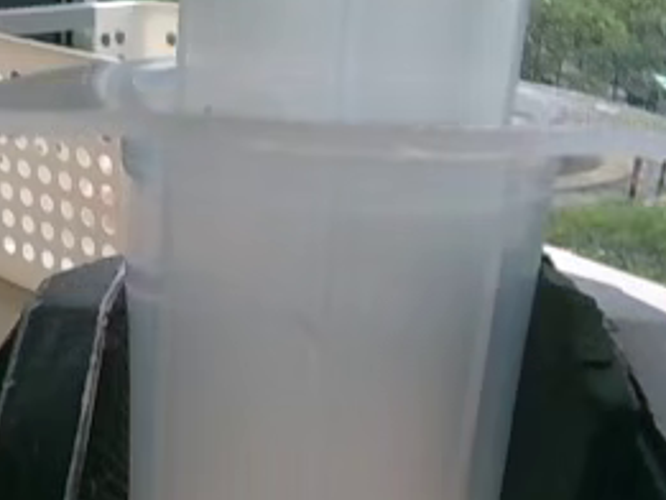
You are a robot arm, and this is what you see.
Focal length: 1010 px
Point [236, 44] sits 7.8 cm from the camera.
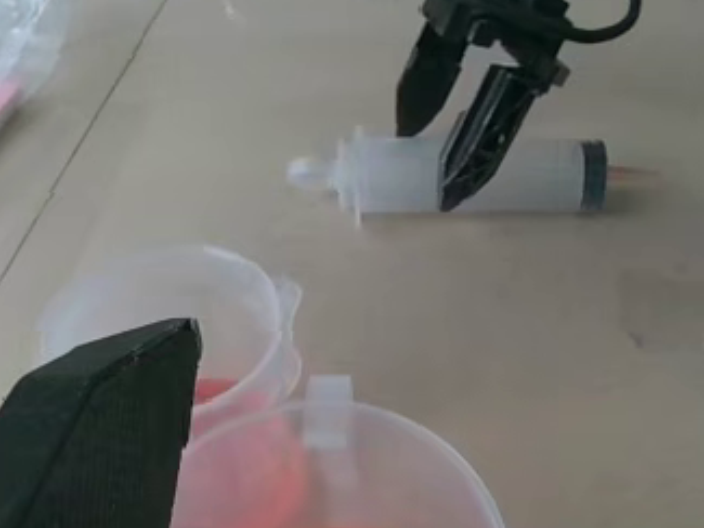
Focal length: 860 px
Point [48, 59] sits 55.8 cm from the camera.
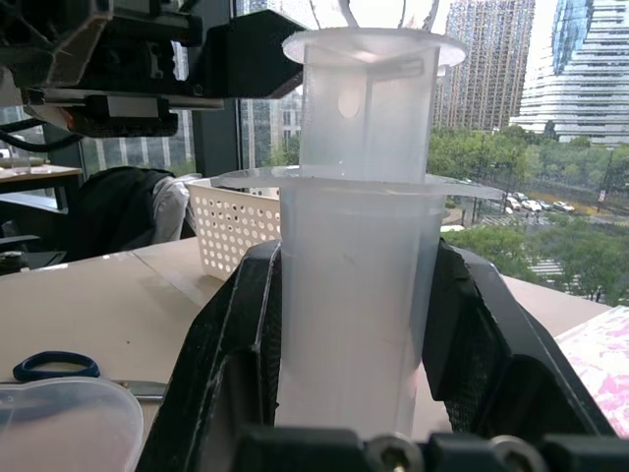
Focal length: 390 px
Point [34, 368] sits 33.9 cm from the camera.
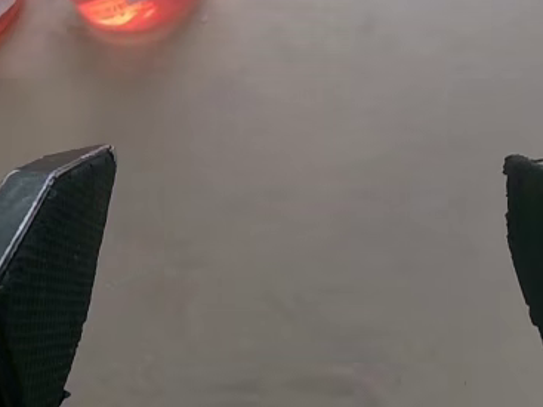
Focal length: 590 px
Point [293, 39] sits 24.6 cm from the camera.
